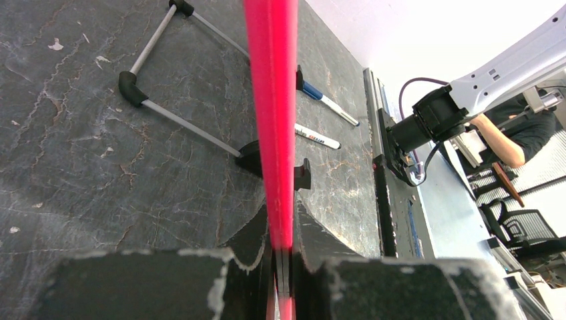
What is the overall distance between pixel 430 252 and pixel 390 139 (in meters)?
0.212

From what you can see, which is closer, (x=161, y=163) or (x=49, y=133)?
(x=49, y=133)

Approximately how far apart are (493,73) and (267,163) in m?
0.499

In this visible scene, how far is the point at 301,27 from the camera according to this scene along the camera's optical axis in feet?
1.819

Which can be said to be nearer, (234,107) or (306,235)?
(306,235)

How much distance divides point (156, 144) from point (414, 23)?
0.747m

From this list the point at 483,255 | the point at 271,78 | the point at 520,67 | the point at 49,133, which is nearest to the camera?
the point at 271,78

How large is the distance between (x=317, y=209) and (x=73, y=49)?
23.2cm

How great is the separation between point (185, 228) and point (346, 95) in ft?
1.424

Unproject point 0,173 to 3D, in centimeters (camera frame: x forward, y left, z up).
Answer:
(12.8, 12.9, -0.5)

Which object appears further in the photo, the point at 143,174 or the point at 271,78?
the point at 143,174

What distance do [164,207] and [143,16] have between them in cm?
17.5

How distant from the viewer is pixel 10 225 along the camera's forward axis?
12.2cm

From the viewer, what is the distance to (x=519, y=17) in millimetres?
686

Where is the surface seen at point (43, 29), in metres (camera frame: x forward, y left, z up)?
(0.175, 0.150, 0.081)

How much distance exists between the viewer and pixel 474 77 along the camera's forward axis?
0.450 m

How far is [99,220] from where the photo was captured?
0.483ft

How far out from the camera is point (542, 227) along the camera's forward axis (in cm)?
279.5

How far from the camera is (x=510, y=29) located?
707 millimetres

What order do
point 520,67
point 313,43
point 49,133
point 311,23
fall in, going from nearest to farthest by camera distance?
point 49,133
point 520,67
point 313,43
point 311,23

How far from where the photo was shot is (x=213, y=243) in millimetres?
188

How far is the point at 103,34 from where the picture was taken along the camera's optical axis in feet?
0.677

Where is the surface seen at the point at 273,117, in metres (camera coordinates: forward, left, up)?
(0.054, 0.003, 0.008)
